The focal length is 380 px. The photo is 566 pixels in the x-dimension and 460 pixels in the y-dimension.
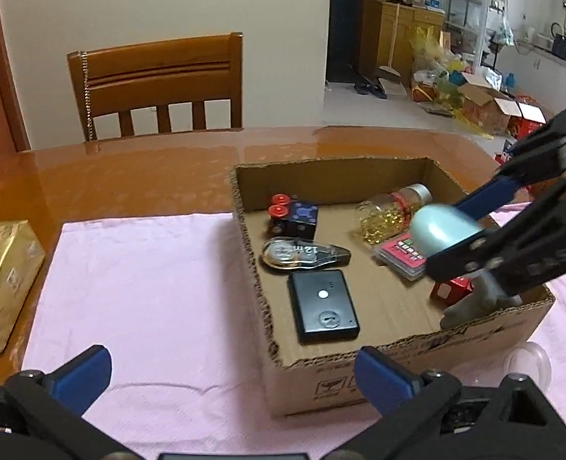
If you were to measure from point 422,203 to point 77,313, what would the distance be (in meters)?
0.38

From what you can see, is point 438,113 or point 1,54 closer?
point 1,54

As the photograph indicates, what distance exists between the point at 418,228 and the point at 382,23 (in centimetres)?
378.7

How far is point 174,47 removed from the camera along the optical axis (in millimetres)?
747

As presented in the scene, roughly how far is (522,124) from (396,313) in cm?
339.6

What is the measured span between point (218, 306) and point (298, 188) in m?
0.17

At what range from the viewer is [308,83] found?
211.2cm

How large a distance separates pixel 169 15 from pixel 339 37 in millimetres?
2479

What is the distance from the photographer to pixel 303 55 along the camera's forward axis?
1994mm

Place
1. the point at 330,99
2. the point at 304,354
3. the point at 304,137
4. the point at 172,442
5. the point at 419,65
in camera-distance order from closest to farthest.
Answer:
the point at 172,442 < the point at 304,354 < the point at 304,137 < the point at 330,99 < the point at 419,65

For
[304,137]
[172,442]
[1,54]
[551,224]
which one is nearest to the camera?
[551,224]

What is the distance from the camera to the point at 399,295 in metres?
0.34

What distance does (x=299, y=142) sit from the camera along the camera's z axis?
2.019ft

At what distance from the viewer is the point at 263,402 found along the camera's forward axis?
0.27m

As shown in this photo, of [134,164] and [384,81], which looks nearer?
[134,164]

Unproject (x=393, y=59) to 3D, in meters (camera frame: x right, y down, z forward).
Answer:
(1.165, -1.742, 3.526)

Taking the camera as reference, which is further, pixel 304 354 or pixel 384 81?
pixel 384 81

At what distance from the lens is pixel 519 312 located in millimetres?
249

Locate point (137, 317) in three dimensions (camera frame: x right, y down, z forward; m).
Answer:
(-0.129, 0.078, 0.317)

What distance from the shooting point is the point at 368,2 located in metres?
3.38

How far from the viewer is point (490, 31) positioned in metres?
3.43

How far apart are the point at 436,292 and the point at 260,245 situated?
18.0 centimetres

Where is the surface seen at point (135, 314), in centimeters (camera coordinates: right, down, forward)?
(-13.1, 7.5, 31.8)
